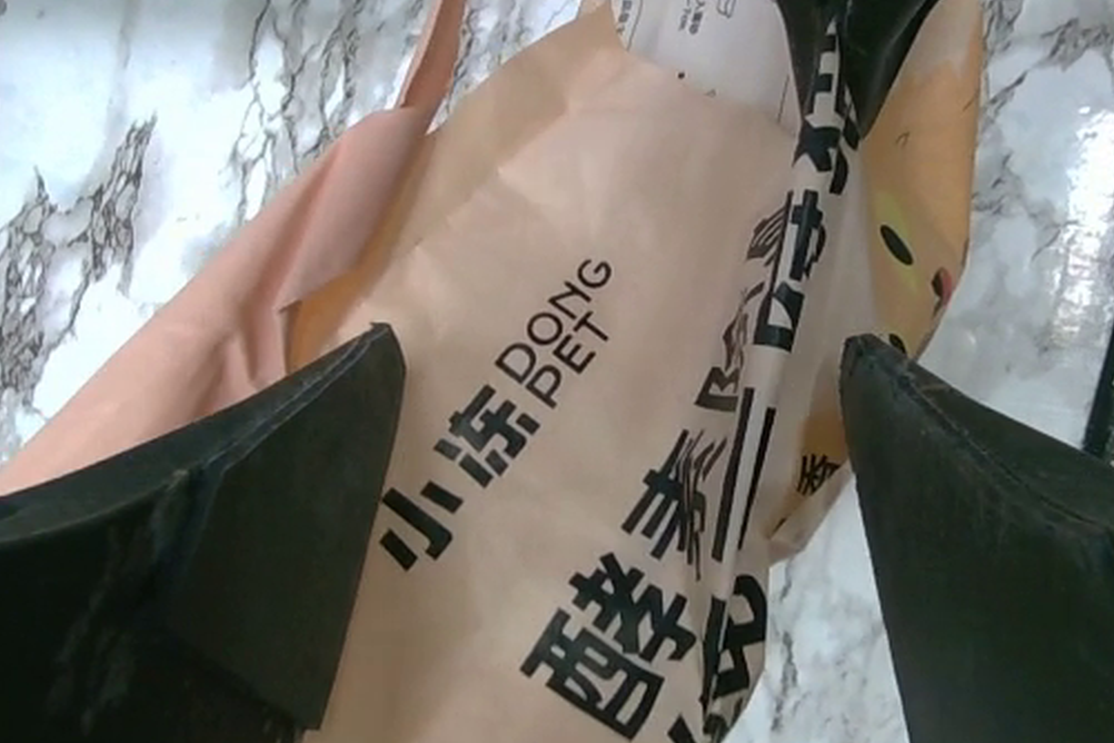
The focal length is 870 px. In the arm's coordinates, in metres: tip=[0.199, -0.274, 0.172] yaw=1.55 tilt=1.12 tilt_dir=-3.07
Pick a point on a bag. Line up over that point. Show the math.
Bag: at (608, 261)
Spot straight below the gripper: (635, 366)
Offset right in the image ≈ -0.006 m
Offset up in the image ≈ 0.022 m
Image right, in the arm's axes = (cos(yaw), sin(yaw)) = (cos(1.55), sin(1.55)) = (0.021, 1.000)
Image up, in the arm's axes = (-sin(yaw), cos(yaw)) = (-1.000, 0.021)
Move = offset right * image right + offset up * image up = -0.006 * (0.021, 1.000) + 0.022 * (-1.000, 0.021) = (-0.022, -0.006) m
Target = tip + move = (0.199, -0.274) + (-0.022, -0.006) = (0.177, -0.280) m
Distance to move = sqrt((-0.022)^2 + (-0.006)^2) = 0.023 m
Already lined up (within 0.02 m)? 0.023 >= 0.02, so no
